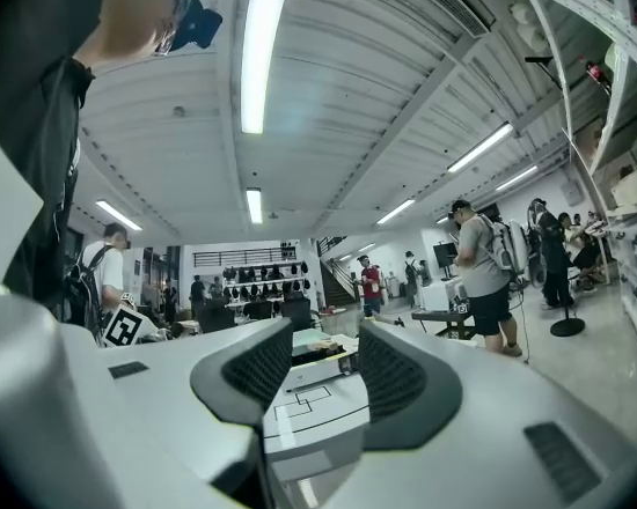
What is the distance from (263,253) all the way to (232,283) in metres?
2.728

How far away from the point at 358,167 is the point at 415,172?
125.3 centimetres

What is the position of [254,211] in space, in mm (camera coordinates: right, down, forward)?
(-1084, -712, 2798)

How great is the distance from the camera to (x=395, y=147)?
2.163 m

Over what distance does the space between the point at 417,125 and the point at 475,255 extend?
182.7 cm

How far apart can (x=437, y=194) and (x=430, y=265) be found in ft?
6.192

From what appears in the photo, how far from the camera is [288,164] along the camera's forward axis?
2.364 m

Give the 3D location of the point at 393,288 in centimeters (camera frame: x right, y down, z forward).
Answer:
(226.4, 107.7, 506.4)

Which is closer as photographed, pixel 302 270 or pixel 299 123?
pixel 299 123

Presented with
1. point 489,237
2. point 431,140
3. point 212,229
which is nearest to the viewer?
point 489,237

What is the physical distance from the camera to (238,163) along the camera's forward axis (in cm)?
215.4

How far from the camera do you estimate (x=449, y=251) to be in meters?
4.340

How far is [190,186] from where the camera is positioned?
234.8 centimetres

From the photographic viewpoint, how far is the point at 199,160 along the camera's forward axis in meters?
1.890

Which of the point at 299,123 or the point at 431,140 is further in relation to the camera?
the point at 431,140

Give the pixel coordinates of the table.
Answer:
(307,411)

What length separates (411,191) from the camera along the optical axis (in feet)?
11.773

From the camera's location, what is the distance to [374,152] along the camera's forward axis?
215.5 cm
